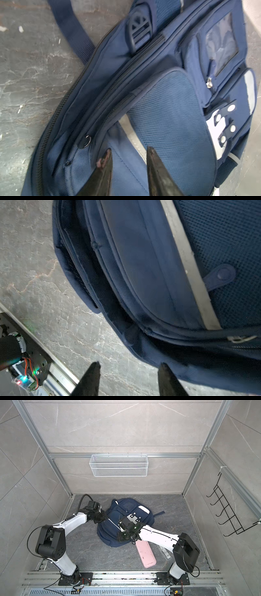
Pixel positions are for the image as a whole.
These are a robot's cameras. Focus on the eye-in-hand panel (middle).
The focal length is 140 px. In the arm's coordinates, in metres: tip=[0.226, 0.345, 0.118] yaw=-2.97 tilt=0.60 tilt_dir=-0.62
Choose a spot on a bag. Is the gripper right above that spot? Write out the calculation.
Bag: at (260, 230)
Where the gripper would land: (162, 324)
Offset right in the image ≈ 0.073 m
Offset up in the image ≈ 0.082 m
Image right, in the arm's axes = (cos(yaw), sin(yaw)) = (cos(-2.97), sin(-2.97)) = (-0.985, -0.171)
Image up, in the arm's axes = (-sin(yaw), cos(yaw)) = (0.171, -0.985)
Move = offset right × image right + offset up × image up = 0.073 × (-0.985, -0.171) + 0.082 × (0.171, -0.985) = (-0.058, -0.093) m
Target = tip + move = (0.226, 0.345) + (-0.058, -0.093) = (0.168, 0.252) m
Distance to move = √((-0.058)² + (-0.093)²) = 0.110 m
Lined up (within 0.02 m)? 0.110 ≥ 0.02, so no
